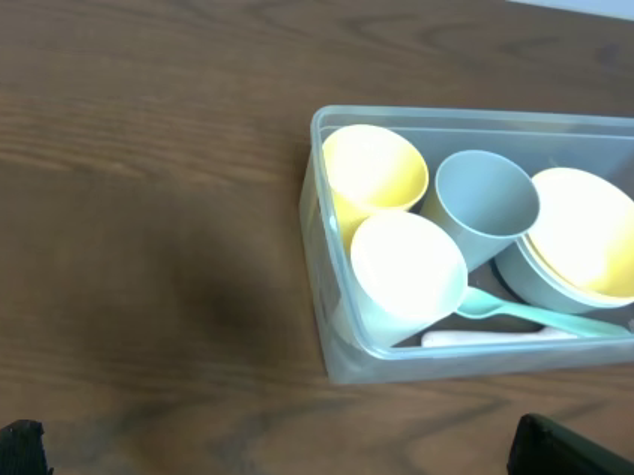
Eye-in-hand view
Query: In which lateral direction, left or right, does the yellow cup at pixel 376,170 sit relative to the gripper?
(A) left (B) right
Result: B
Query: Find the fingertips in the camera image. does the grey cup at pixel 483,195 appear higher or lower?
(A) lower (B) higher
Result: B
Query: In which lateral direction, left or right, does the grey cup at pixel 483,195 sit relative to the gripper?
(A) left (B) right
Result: B
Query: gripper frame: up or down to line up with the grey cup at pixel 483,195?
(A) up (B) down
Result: B
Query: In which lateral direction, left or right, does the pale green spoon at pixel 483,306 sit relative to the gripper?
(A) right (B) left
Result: A
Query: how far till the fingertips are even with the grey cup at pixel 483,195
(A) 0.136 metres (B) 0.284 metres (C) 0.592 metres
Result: B
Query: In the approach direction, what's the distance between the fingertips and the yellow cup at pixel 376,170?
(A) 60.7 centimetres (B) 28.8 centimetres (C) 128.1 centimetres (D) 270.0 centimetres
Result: B
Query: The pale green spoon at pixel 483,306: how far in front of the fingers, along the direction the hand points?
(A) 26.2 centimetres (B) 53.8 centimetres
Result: A
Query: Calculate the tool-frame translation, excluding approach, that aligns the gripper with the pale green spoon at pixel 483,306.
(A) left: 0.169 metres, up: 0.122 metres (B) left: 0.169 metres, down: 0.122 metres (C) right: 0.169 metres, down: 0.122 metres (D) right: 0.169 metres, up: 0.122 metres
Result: C
